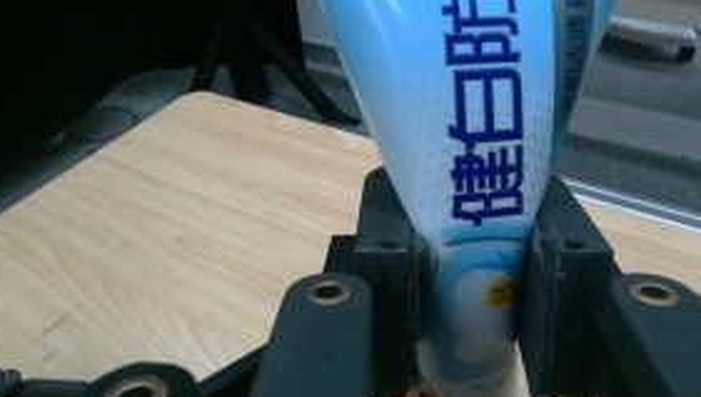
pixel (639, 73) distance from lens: 167.1cm
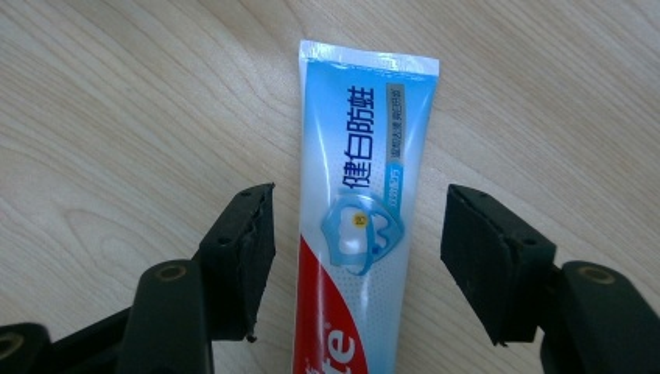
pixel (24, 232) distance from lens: 14.6cm
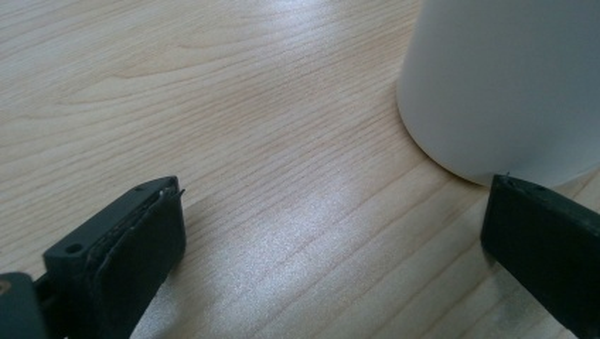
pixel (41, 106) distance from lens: 12.6cm
